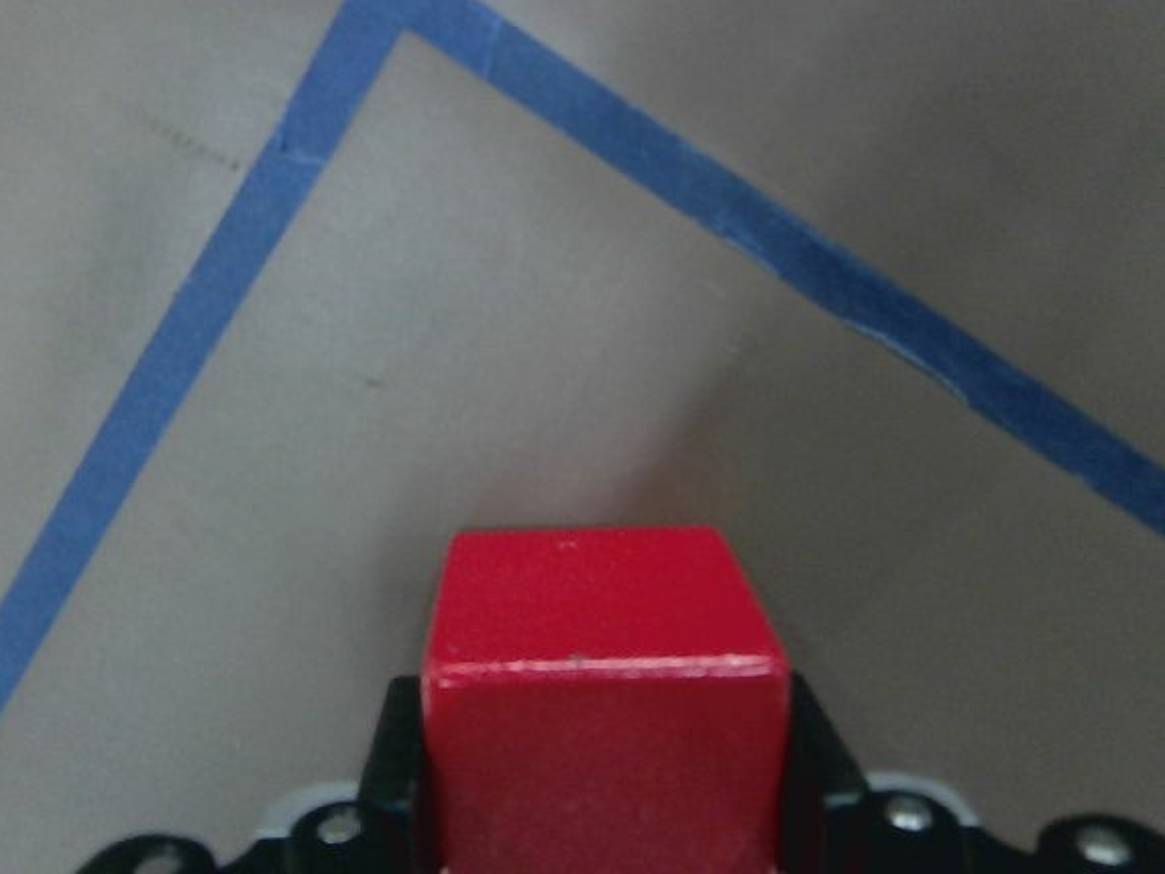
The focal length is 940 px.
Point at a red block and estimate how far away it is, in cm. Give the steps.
Position in the image: (605, 675)
Edges: (424, 700), (787, 700)
Apparent size = 787 − 424 = 363 px
Real size ≈ 4.7 cm
Distance from the camera = focal length × real size / apparent size = 940 × 4.7 / 363 = 12.2 cm
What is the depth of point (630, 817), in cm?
12.2
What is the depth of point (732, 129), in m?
0.156
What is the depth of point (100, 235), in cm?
16.2
